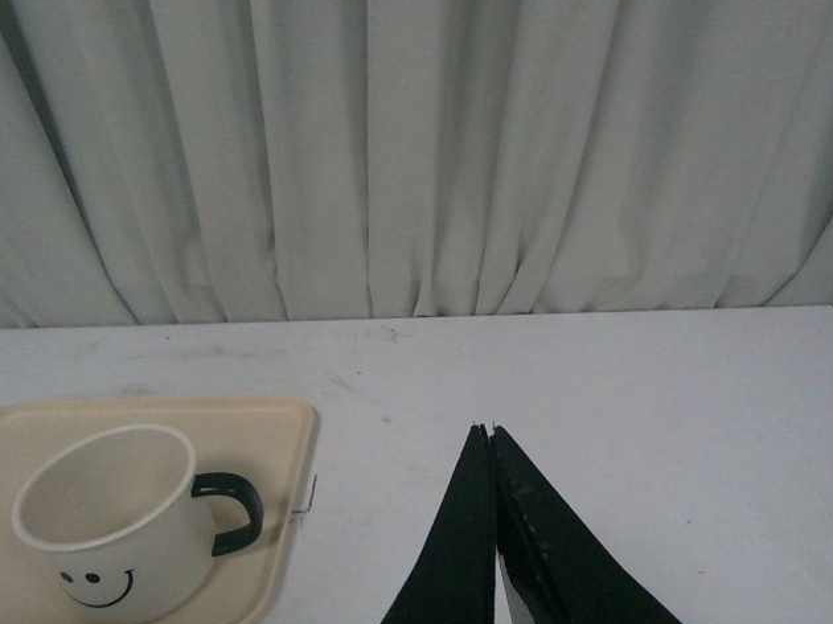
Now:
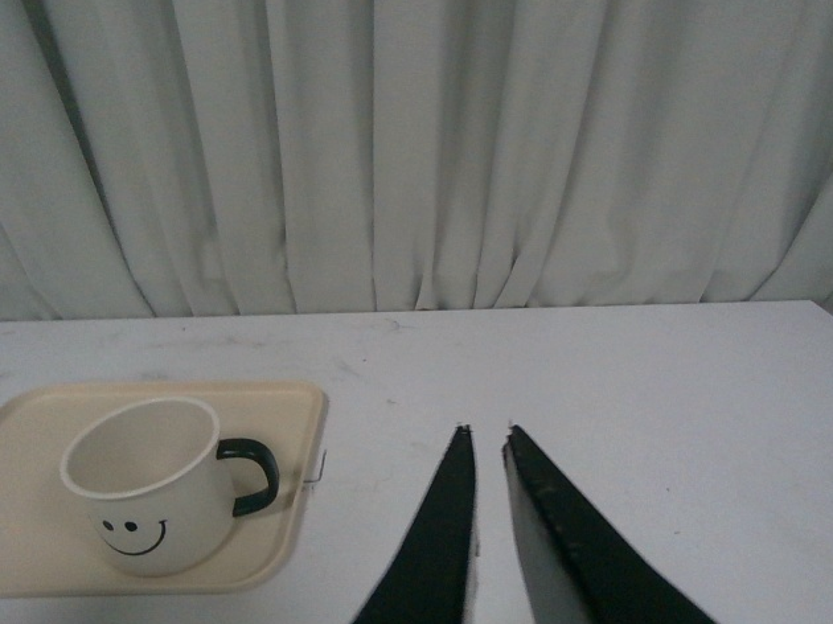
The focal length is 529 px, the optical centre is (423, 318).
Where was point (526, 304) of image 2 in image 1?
[531, 311]
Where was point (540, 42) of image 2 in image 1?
[549, 31]
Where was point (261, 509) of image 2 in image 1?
[243, 548]
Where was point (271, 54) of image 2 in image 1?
[255, 44]
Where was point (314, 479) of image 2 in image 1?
[303, 509]
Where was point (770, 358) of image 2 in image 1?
[791, 370]
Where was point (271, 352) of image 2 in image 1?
[260, 364]
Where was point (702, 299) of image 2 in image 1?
[717, 304]
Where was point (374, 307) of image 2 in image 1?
[370, 314]
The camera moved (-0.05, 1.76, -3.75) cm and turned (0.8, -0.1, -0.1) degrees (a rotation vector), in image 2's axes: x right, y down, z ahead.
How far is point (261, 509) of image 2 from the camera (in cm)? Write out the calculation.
Match in image 1: (243, 548)
Lens distortion: small
Without the rotation = (243, 548) rotated by (-0.8, 0.1, 0.1) degrees = (243, 556)
Parallax in y = 556 - 509 = 47 px
Pixels from centre = 556 - 318 = 238 px
Depth = (focal length * move down - pixels from centre * move ahead) / parallax = (529 * 1.76 - 238 * (-3.75)) / 47 = (931.04 - (-892.5)) / 47 = 1823.54 / 47 = 38.8 cm
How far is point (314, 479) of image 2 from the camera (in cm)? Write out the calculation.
Match in image 1: (303, 509)
Lens distortion: small
Without the rotation = (303, 509) rotated by (-0.8, 0.1, 0.1) degrees = (303, 517)
Parallax in y = 517 - 479 = 38 px
Pixels from centre = 517 - 318 = 199 px
Depth = (focal length * move down - pixels from centre * move ahead) / parallax = (529 * 1.76 - 199 * (-3.75)) / 38 = (931.04 - (-746.25)) / 38 = 1677.29 / 38 = 44.1 cm
